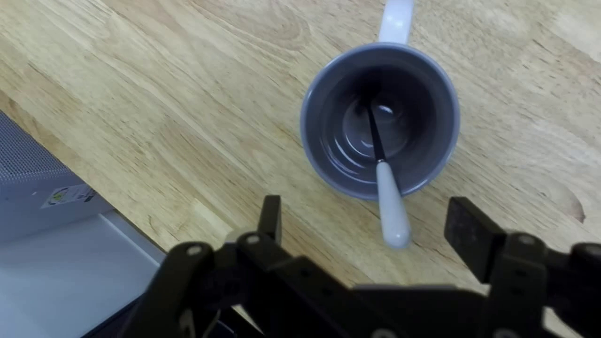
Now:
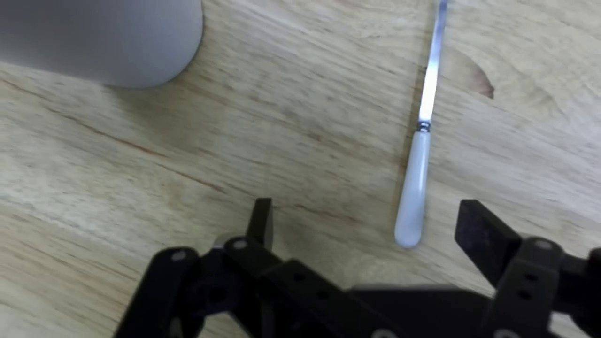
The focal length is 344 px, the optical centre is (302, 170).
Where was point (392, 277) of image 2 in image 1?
hidden
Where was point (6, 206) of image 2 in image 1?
hidden
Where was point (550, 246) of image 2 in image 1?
on the gripper
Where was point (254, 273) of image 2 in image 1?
on the gripper
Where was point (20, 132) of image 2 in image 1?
[294, 168]
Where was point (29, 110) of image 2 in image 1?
[302, 158]
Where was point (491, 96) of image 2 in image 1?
[581, 221]
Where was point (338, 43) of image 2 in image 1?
[488, 165]
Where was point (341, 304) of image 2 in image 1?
on the gripper
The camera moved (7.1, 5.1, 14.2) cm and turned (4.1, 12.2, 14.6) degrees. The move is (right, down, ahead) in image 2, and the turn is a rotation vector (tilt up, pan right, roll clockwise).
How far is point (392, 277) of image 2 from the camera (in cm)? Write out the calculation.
Match in image 1: hidden, so can't triangulate
Depth ~ 18.7 cm
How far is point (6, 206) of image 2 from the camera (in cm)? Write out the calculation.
Match in image 1: hidden, so can't triangulate
Depth ~ 17.9 cm
